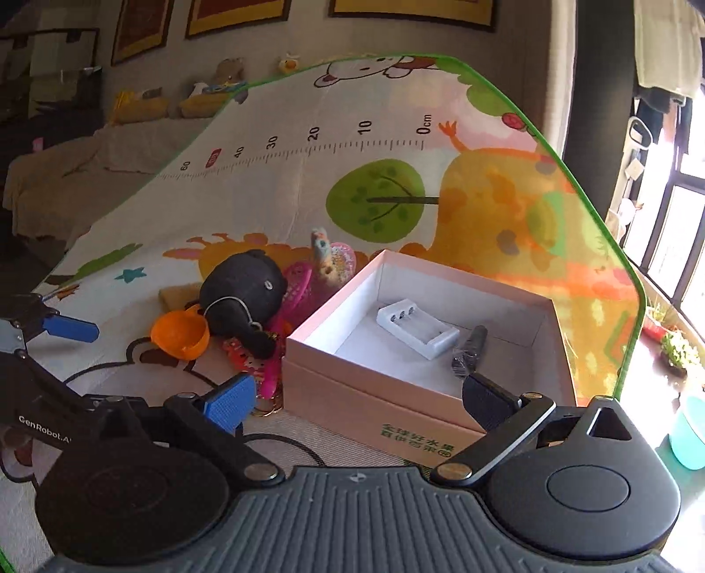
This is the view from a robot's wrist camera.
- If you cut the photo vertically between the black plush toy and the white battery charger, would the white battery charger be on the right-hand piece?
- yes
- If the black plush toy and the white battery charger traded places, would the white battery charger then be on the right or left of the black plush toy in the photo?
- left
